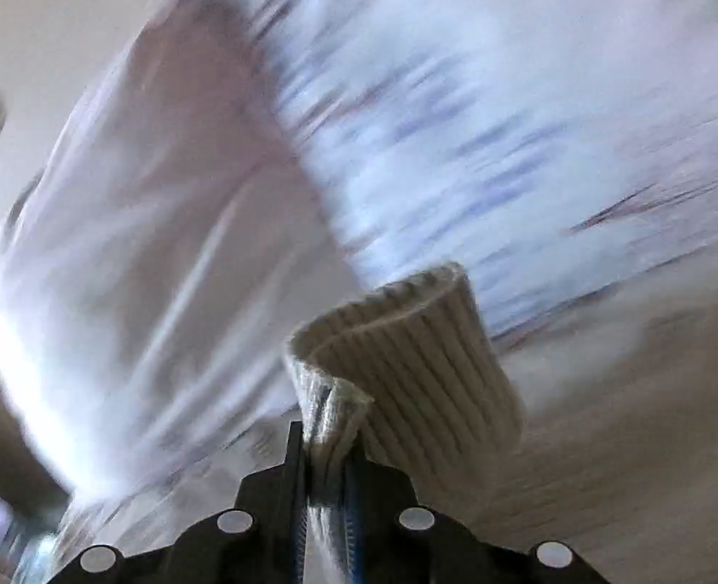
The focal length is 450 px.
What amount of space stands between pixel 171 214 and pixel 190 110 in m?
0.08

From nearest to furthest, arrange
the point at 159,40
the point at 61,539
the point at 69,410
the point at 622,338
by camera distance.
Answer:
the point at 622,338 → the point at 159,40 → the point at 69,410 → the point at 61,539

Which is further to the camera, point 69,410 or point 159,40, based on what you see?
point 69,410

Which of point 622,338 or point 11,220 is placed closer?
point 622,338

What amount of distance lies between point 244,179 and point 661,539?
0.33m

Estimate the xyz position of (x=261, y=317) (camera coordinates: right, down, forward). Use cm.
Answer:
(-7.4, 1.9, 33.3)

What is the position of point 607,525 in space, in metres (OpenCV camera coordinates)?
(0.117, 0.104, 0.160)

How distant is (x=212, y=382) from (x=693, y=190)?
1.228ft

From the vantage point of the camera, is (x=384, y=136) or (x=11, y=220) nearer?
(x=384, y=136)

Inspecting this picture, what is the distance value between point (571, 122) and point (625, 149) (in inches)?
1.34

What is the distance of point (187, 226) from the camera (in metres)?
0.31

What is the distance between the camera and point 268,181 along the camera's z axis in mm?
315

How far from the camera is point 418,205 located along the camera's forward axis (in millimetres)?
267

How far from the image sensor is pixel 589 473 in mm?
185

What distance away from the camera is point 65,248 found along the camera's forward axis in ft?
1.02

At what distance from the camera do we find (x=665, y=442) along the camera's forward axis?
0.545 ft

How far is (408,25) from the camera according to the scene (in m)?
0.23

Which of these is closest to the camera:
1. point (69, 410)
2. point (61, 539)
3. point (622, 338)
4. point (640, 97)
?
point (640, 97)

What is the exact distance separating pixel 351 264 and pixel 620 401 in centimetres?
21.1

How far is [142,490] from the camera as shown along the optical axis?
44.1 cm

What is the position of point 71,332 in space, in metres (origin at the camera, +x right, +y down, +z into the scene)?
(-0.252, 0.032, 0.332)

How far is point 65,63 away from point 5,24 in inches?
4.34

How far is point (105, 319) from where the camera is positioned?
12.79 inches
